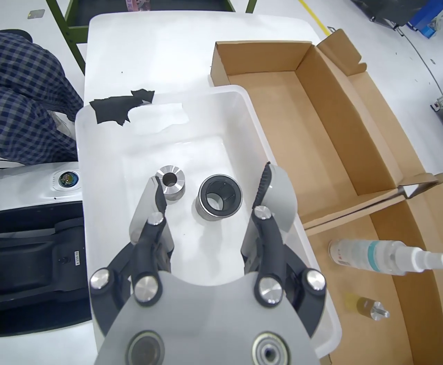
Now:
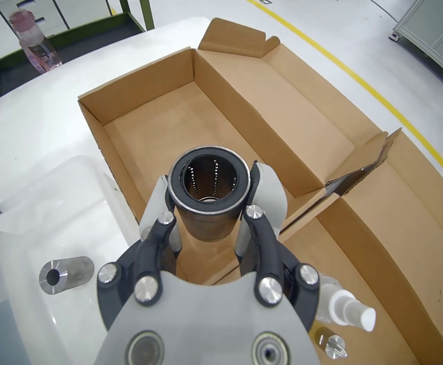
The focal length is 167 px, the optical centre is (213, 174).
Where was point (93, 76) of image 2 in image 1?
[207, 32]
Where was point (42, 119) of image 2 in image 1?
[155, 49]
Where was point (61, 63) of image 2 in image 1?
[150, 9]
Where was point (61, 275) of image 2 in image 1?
[179, 181]
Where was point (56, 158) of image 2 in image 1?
[165, 87]
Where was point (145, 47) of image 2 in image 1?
[256, 27]
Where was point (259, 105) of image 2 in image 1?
[358, 110]
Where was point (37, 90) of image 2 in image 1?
[152, 22]
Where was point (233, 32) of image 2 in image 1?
[344, 45]
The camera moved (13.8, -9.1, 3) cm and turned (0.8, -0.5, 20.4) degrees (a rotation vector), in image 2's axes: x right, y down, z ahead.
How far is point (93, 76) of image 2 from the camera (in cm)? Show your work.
Same point in image 1: (207, 32)
Lens distortion: too large to triangulate
Depth ≈ 35.7 cm
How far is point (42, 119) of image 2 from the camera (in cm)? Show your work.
Same point in image 1: (155, 49)
Lens distortion: too large to triangulate
Depth ≈ 31.8 cm
